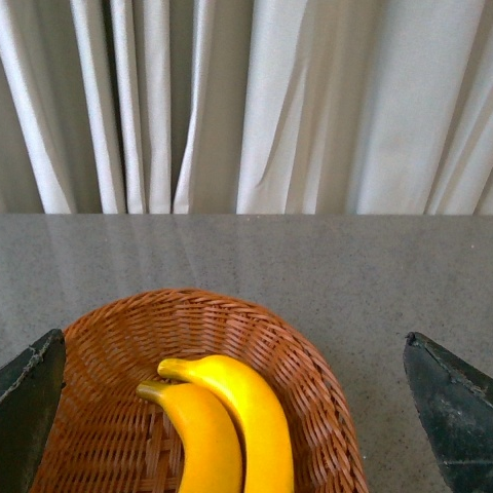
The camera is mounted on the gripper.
How should the TCP move vertically in its camera image, up or down, to point straight at the wicker basket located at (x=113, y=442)?
down
How should the TCP move vertically in its camera image, up or down, to point straight at the banana located at (x=199, y=418)?
down
Along the gripper's pointing direction, would the wicker basket lie beyond a 2 inches advance? Answer yes or no.
yes
